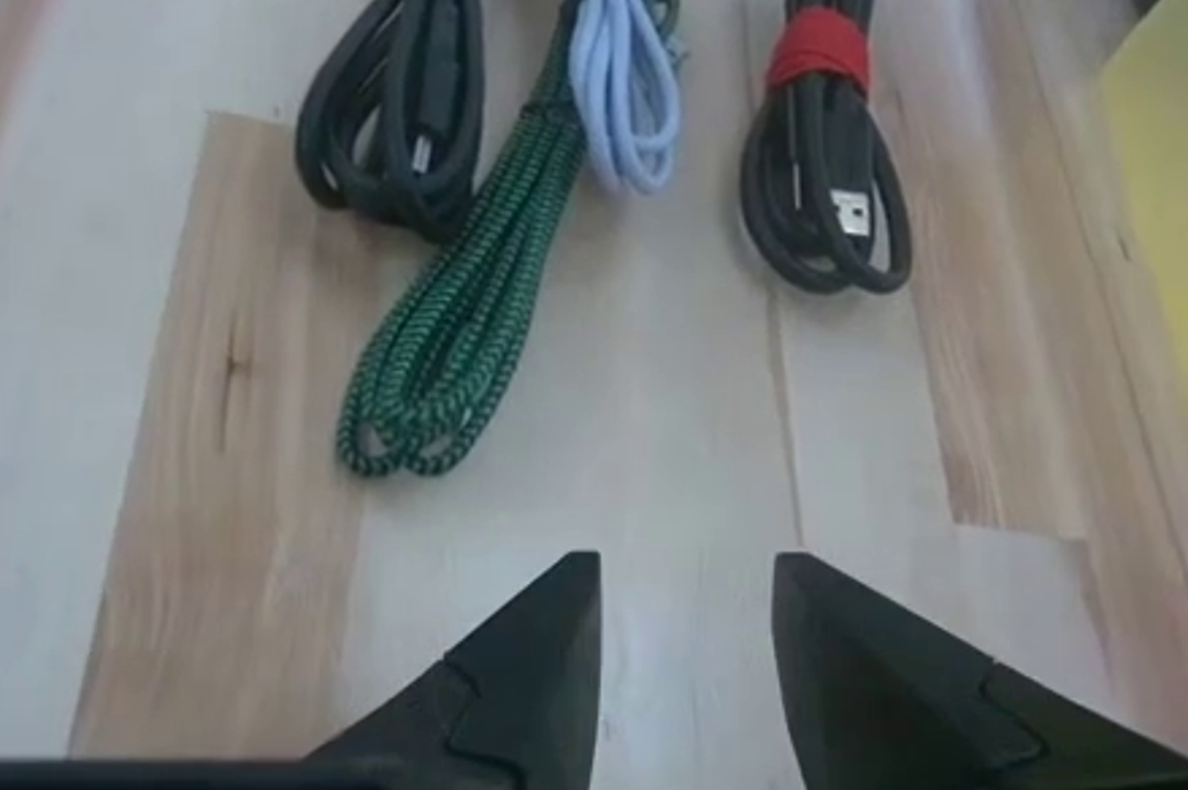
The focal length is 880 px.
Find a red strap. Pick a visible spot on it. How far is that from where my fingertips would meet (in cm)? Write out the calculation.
Where the fingertips would meet: at (691, 583), depth ≈ 10.9 cm
Red strap: at (824, 47), depth ≈ 22.7 cm
Ahead = object depth - fingertip depth = 22.7 - 10.9 = 11.8 cm
Right of the fingertips ≈ 4.6 cm
Down from the fingertips ≈ -11.9 cm
Total distance = sqrt(ahead^2 + right^2 + down^2) = sqrt(11.8^2 + 4.6^2 + (-11.9)^2) = 17.4 cm
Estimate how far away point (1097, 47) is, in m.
0.337
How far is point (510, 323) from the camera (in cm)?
16.4
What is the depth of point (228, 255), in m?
0.172
